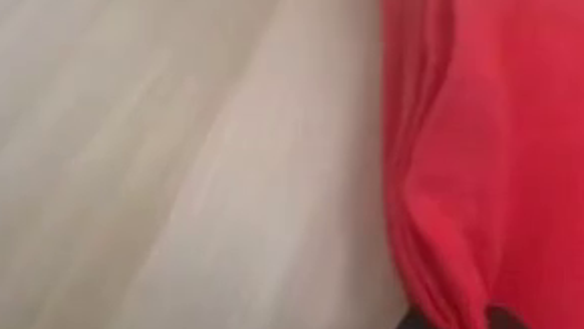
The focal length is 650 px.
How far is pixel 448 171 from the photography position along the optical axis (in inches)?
4.26

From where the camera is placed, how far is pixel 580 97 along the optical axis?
120 millimetres

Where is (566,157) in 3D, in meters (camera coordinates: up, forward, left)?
(0.002, 0.115, -0.051)

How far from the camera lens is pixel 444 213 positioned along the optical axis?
0.106 metres

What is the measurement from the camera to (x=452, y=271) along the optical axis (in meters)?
0.095

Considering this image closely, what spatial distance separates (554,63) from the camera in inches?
4.79

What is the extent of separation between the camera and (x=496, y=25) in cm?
12.2

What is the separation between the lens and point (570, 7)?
0.127 meters

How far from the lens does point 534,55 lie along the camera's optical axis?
0.122 m

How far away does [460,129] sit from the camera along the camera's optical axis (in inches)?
4.36
